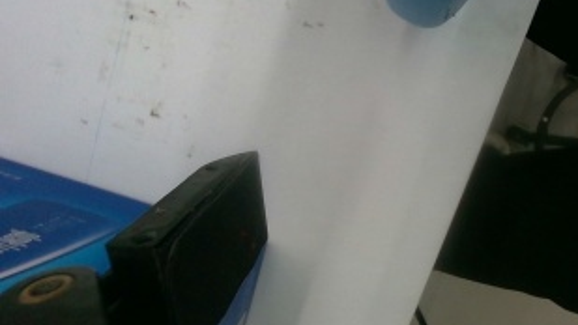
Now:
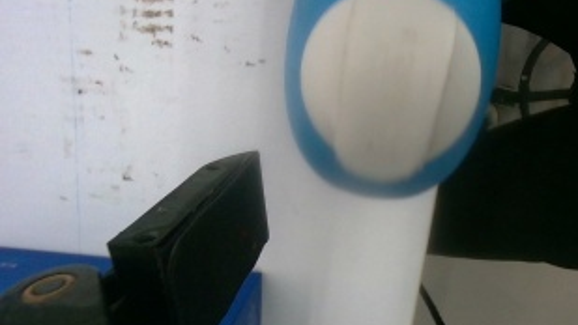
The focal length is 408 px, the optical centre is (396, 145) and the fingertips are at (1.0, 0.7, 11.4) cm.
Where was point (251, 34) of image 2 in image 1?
out of view
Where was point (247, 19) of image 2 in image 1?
out of view
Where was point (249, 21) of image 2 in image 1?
out of view
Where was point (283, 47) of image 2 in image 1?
[346, 16]
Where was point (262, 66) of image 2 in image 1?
[320, 29]
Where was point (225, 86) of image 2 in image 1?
[277, 42]
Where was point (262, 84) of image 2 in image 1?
[315, 48]
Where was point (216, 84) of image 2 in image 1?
[269, 38]
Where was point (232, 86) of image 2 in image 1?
[285, 43]
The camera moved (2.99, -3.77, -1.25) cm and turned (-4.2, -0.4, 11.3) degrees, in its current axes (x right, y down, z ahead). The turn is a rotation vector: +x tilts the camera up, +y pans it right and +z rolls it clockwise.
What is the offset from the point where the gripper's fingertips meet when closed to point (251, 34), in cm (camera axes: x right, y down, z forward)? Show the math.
In image 1: out of view, so can't triangulate
Depth by eye ≈ 32.1 cm
Right of the camera = (x − centre x) × depth ÷ focal length = (251 − 396) × 32.1 ÷ 408 = -11.4 cm
Down from the camera = (y − centre y) × depth ÷ focal length = (34 − 145) × 32.1 ÷ 408 = -8.7 cm
From the fingertips = (right, down, depth) − fingertips = (-11.4, -8.7, 32.1) − (1.0, 0.7, 11.4) = (-12.4, -9.4, 20.7) cm
Between the fingers? no
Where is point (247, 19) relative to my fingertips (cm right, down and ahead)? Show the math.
In image 1: out of view, so can't triangulate
Depth by eye ≈ 31.9 cm
Right of the camera = (x − centre x) × depth ÷ focal length = (247 − 396) × 31.9 ÷ 408 = -11.6 cm
Down from the camera = (y − centre y) × depth ÷ focal length = (19 − 145) × 31.9 ÷ 408 = -9.9 cm
From the fingertips = (right, down, depth) − fingertips = (-11.6, -9.9, 31.9) − (1.0, 0.7, 11.4) = (-12.6, -10.6, 20.5) cm
Between the fingers? no
